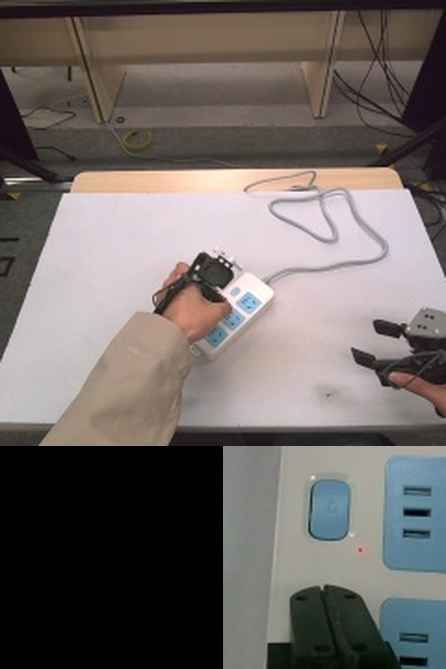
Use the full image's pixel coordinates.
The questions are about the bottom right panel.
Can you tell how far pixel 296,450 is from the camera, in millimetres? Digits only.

129

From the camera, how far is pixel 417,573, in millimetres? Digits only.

119

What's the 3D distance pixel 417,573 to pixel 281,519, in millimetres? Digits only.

43

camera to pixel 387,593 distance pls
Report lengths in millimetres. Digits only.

117

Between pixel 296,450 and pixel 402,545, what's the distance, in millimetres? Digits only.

44

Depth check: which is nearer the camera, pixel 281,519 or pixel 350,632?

pixel 350,632

